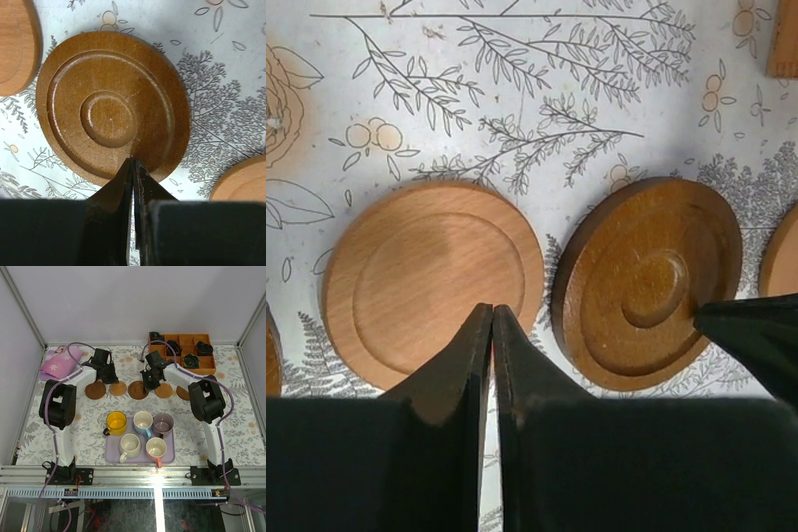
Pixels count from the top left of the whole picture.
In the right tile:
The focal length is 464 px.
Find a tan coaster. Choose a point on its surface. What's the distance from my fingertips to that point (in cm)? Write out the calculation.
Where the fingertips would meet: at (489, 311), depth ≈ 14.9 cm
Tan coaster: at (434, 284), depth ≈ 17.9 cm
Ahead = object depth − fingertip depth = 17.9 − 14.9 = 3.0 cm
Right of the fingertips ≈ -2.2 cm
Down from the fingertips ≈ -0.7 cm
Total distance = √(ahead² + right² + down²) = √(3.0² + (-2.2)² + (-0.7)²) = 3.8 cm
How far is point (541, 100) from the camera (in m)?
0.18
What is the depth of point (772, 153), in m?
0.24
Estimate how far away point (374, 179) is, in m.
0.16
